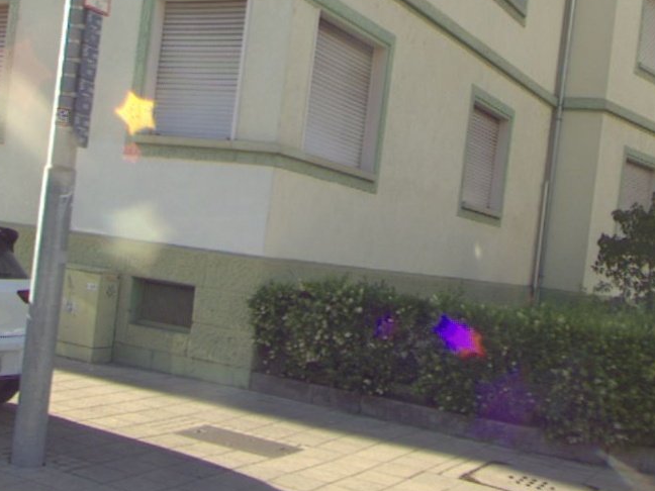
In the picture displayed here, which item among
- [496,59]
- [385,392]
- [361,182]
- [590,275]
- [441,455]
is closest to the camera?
[441,455]

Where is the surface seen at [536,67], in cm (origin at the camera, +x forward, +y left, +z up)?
(1705, -346, 288)

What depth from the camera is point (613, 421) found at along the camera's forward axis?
26.8 ft

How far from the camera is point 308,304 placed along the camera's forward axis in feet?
31.1

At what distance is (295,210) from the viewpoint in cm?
1025

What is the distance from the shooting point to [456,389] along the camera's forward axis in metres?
8.64

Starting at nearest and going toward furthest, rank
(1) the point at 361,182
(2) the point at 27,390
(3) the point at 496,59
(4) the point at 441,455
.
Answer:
(2) the point at 27,390 → (4) the point at 441,455 → (1) the point at 361,182 → (3) the point at 496,59

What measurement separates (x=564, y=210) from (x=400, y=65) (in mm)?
6969

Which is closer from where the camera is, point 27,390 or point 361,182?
point 27,390

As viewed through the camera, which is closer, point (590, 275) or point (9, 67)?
point (9, 67)

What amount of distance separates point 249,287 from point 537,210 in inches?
375

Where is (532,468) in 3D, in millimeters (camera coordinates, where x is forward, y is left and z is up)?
(7999, -1593, -1687)

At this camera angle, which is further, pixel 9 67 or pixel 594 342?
pixel 9 67

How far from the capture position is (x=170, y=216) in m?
10.3

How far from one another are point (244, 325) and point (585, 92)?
1046 centimetres

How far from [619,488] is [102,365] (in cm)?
525

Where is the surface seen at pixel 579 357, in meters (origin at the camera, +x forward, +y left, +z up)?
(8.30, -2.03, -0.88)

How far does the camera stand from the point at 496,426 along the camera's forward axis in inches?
340

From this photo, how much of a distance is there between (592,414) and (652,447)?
56 centimetres

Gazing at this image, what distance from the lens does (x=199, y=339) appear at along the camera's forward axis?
996 centimetres

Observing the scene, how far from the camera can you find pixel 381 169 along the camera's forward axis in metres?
12.0

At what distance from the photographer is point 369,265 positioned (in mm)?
11990

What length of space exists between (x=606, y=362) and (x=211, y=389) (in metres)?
3.76
